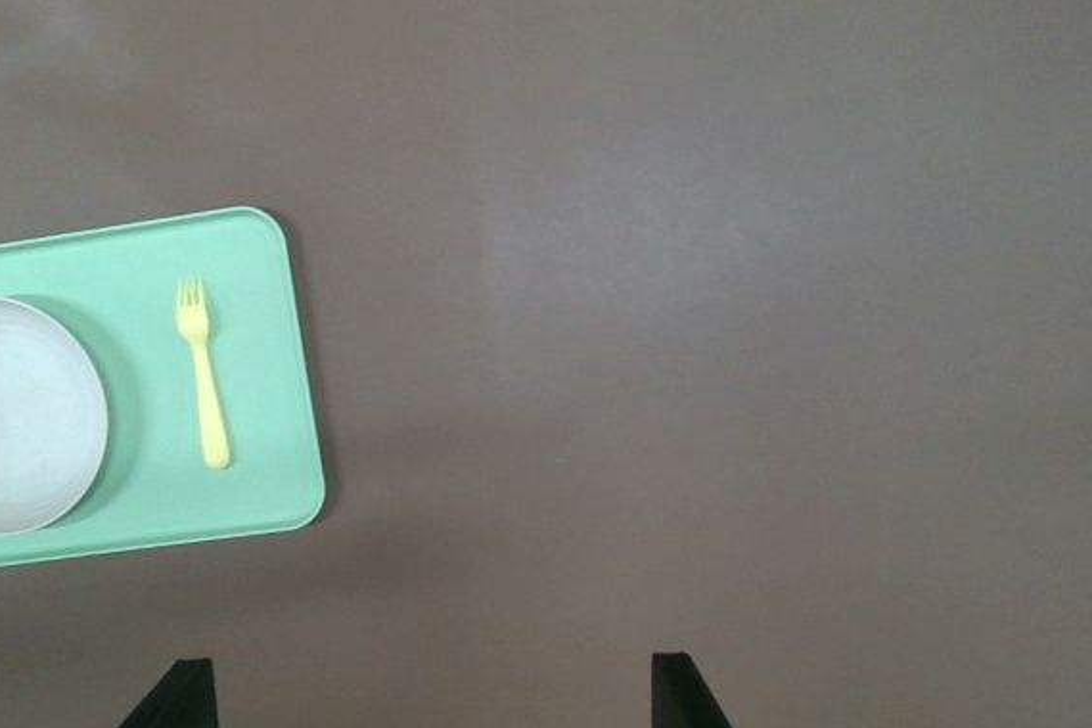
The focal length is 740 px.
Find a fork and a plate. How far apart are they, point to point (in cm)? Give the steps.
Fork: pixel (204, 376), depth: about 60.9 cm
Plate: pixel (29, 420), depth: about 62.0 cm
Difference across the image: about 15.7 cm
Depth difference = 62.0 - 60.9 = 1.1 cm
Total distance = sqrt(difference across the image^2 + depth difference^2) = sqrt(15.7^2 + 1.1^2) = 15.7 cm
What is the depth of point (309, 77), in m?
0.582
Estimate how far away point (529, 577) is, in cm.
61.8
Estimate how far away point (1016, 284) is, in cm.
57.2
